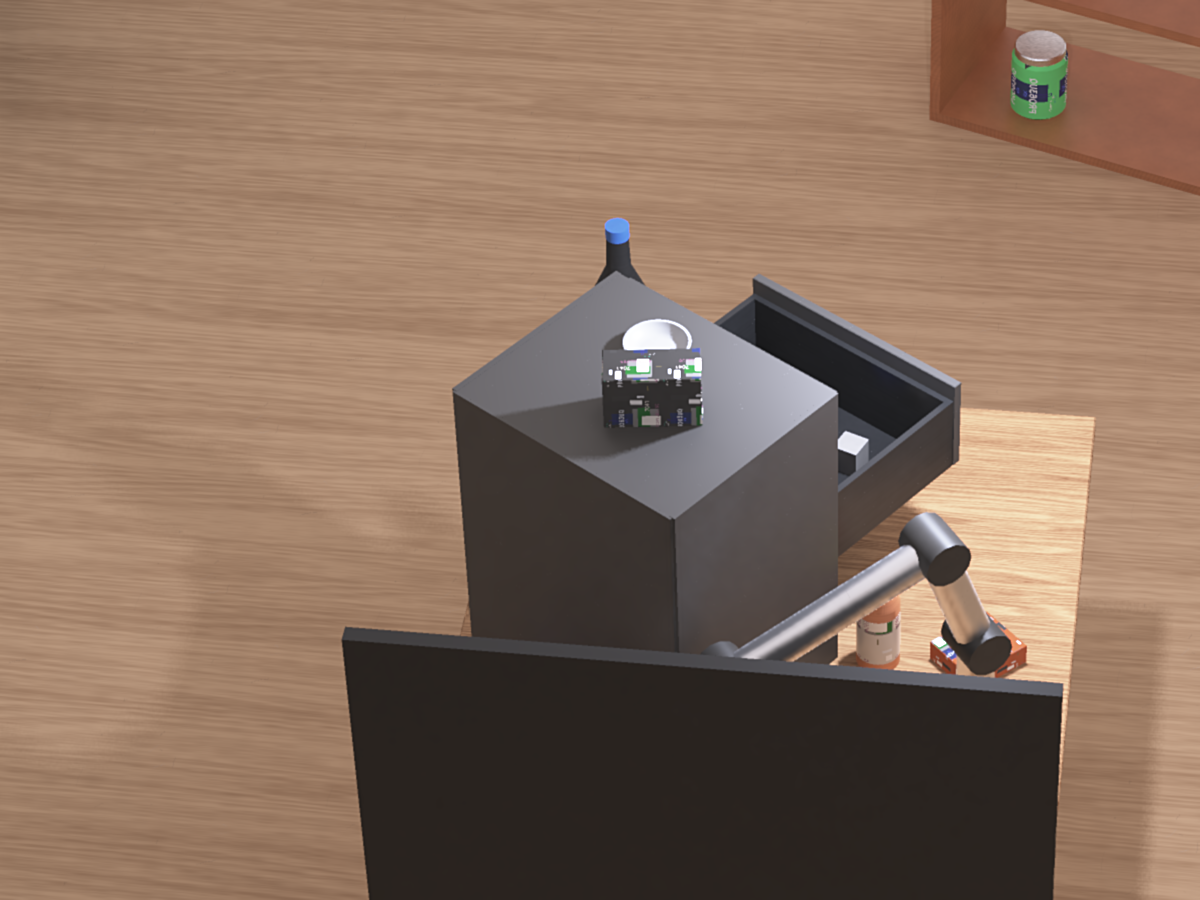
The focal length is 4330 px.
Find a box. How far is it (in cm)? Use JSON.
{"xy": [652, 387], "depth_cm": 487.8}
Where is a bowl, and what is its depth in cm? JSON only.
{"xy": [657, 336], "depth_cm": 503.0}
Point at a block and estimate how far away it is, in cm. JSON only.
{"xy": [852, 453], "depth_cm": 522.5}
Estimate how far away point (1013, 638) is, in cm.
519.9
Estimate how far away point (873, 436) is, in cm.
530.2
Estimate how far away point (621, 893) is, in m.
4.789
